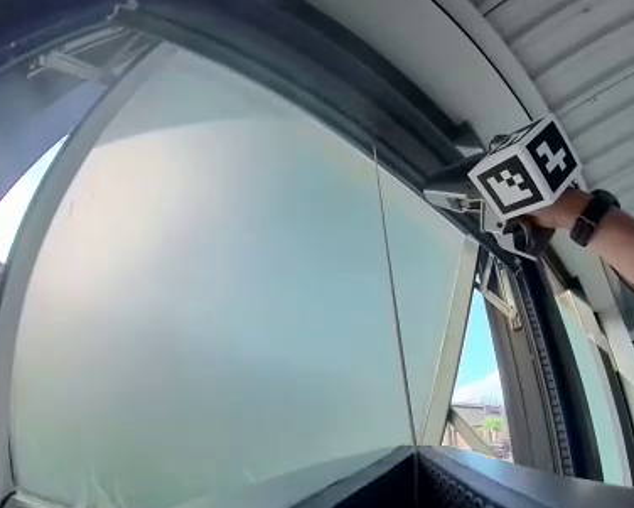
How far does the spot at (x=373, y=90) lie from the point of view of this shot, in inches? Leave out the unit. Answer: 17.7
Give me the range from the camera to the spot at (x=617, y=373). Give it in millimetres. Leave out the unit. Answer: 1122
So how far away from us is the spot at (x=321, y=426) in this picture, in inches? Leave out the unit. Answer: 14.9
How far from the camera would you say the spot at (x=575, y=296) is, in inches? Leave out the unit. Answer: 53.0
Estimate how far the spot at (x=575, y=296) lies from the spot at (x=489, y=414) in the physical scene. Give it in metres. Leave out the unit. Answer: 1.966
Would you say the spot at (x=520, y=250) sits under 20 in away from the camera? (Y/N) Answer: Y
